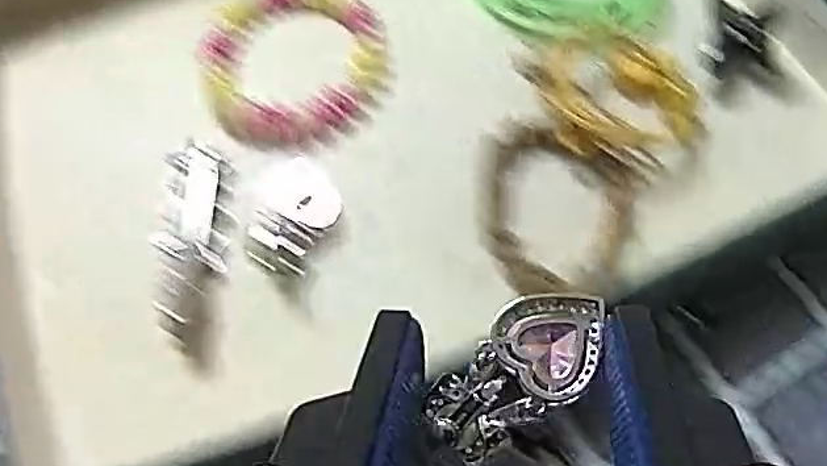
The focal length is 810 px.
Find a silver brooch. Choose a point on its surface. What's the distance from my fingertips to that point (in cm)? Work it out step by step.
Where the fingertips would meet: at (512, 337), depth ≈ 13.1 cm
Silver brooch: at (538, 362), depth ≈ 12.2 cm
Ahead = object depth − fingertip depth = 12.2 − 13.1 = -0.9 cm
Right of the fingertips ≈ 0.4 cm
Down from the fingertips ≈ 0.2 cm
Distance = √(ahead² + right² + down²) = √((-0.9)² + 0.4² + 0.2²) = 1.0 cm
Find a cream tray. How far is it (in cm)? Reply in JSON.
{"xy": [84, 24], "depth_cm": 27.5}
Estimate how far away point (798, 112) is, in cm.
28.4
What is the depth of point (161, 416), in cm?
18.9
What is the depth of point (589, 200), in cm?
24.7
